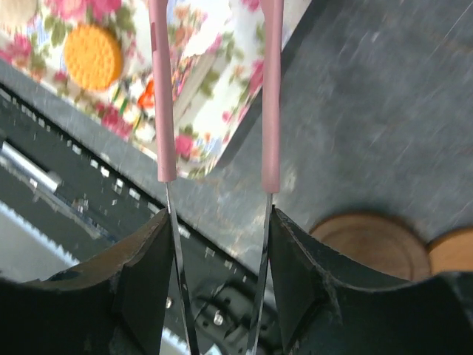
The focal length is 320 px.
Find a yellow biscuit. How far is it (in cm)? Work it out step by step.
Location: (92, 52)
Opposite edges: (93, 25), (93, 89)
Size in the image = 89 − 25 = 64 px
True size ≈ 4.5 cm
Depth = focal length × true size / size in the image = 320 × 4.5 / 64 = 22.5 cm
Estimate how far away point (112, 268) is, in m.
0.079
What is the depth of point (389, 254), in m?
0.223
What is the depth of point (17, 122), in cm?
29.8
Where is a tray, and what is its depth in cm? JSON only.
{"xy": [29, 44], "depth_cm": 26.3}
